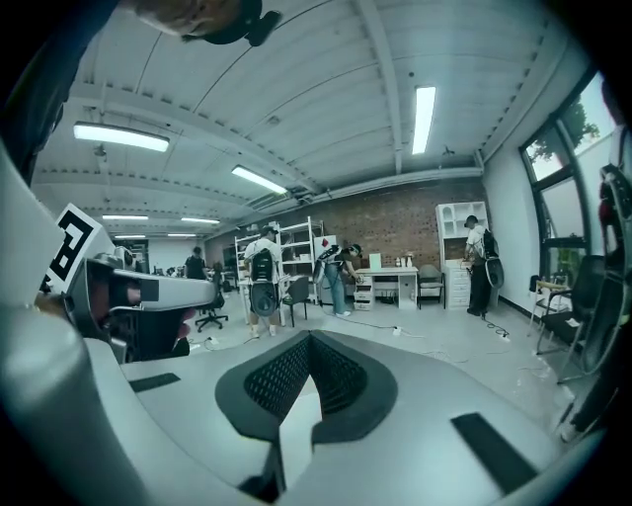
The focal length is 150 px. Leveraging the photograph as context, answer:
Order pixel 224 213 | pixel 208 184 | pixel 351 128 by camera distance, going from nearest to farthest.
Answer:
pixel 351 128
pixel 208 184
pixel 224 213

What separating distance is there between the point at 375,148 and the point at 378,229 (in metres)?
1.55

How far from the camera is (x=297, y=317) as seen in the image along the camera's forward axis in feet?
8.18

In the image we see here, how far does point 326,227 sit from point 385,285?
185.8 cm

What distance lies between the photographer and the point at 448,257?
223.3 cm

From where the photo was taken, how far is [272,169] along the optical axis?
95.43 inches

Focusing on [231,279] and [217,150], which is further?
[231,279]

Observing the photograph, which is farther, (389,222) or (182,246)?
(182,246)

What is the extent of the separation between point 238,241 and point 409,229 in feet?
14.83

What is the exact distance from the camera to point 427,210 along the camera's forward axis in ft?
7.95

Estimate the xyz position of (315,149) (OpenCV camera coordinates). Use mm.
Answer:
(41, -1672, 2043)

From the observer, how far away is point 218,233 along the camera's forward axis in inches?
211.40

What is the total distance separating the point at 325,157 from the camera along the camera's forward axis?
227.2cm

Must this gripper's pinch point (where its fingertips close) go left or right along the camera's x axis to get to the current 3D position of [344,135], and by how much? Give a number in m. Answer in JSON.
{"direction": "right", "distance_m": 0.451}

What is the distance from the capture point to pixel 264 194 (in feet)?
10.85

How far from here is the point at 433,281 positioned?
2357mm

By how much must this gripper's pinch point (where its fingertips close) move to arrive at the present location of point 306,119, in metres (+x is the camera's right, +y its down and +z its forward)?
(-0.069, -1.721, 1.322)

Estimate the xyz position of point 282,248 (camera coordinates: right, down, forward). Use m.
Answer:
(-0.712, -0.181, 3.483)

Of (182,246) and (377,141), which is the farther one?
(182,246)

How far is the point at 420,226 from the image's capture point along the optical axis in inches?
99.06

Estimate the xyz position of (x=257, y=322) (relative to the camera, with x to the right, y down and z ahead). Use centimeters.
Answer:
(-78.9, 94.3, 193.8)

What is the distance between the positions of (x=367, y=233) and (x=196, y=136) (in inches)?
129.44

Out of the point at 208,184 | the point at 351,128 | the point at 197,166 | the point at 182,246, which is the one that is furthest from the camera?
the point at 182,246

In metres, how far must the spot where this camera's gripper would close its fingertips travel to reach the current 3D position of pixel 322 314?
2.62

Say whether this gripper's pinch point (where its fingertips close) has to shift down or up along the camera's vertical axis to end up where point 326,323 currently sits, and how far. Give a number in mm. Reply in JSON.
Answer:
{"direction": "down", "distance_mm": 992}

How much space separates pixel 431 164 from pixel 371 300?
2.98 meters

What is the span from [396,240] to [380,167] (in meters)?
1.51
